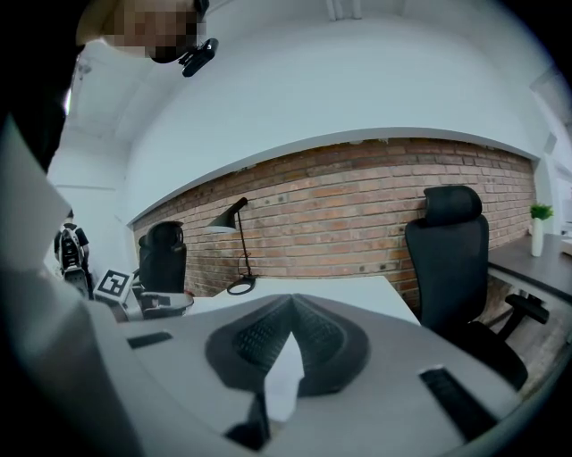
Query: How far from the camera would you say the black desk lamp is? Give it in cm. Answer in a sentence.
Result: The black desk lamp sits 58.5 cm from the camera.
